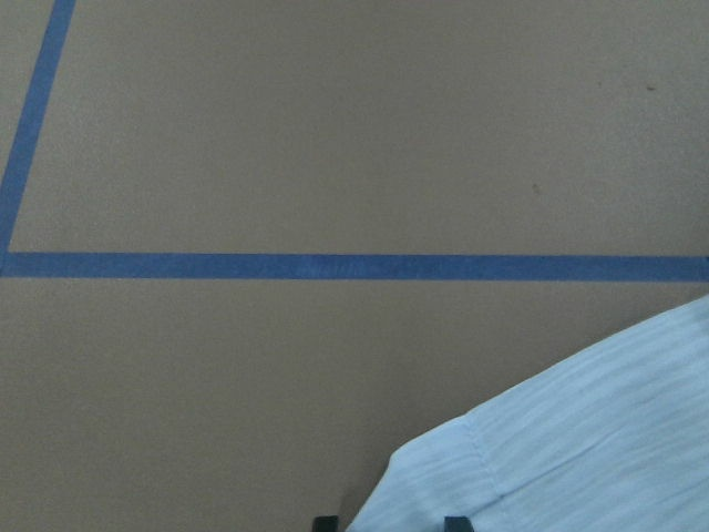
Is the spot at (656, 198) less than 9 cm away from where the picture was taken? No.
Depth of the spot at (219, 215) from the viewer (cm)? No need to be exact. Around 20 cm.
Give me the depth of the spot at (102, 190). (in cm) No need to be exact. Around 20 cm.
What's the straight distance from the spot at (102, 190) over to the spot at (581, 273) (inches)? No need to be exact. Around 7 in.
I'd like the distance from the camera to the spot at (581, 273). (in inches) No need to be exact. Around 7 in.
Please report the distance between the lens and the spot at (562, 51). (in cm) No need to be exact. Around 22 cm.
